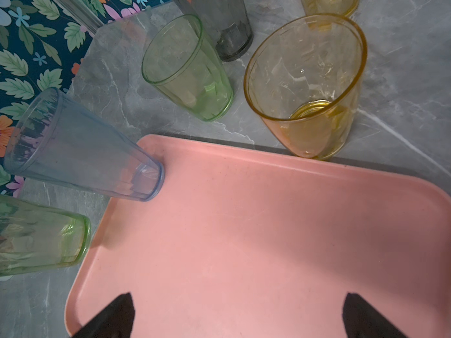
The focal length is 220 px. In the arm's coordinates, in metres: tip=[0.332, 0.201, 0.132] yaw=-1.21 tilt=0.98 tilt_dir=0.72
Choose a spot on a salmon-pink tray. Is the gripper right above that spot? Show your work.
Salmon-pink tray: at (262, 233)
Going straight down, the gripper lands at: (295, 294)
Gap right in the image ≈ -0.026 m
Gap up in the image ≈ 0.050 m
Image right, in the arm's axes = (cos(yaw), sin(yaw)) = (cos(-1.21), sin(-1.21)) = (0.353, -0.936)
Image up, in the arm's axes = (-sin(yaw), cos(yaw)) = (0.936, 0.353)
Move = gap right × image right + gap up × image up = -0.026 × (0.353, -0.936) + 0.050 × (0.936, 0.353) = (0.038, 0.042) m
Goal = tip + move = (0.332, 0.201) + (0.038, 0.042) = (0.370, 0.243) m
Distance to move = √(0.038² + 0.042²) = 0.057 m
Lined up (within 0.02 m)? 0.057 ≥ 0.02, so no
